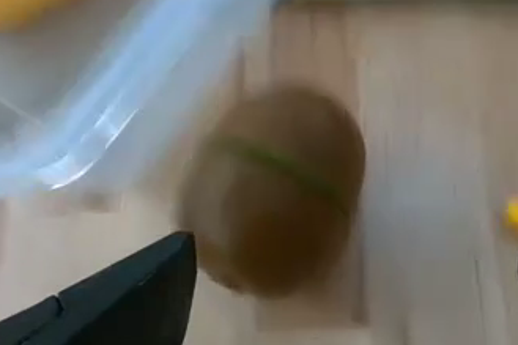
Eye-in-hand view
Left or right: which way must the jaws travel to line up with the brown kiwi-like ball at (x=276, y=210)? left
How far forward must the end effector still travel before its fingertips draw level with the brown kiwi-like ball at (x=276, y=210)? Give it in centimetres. 3.1 centimetres
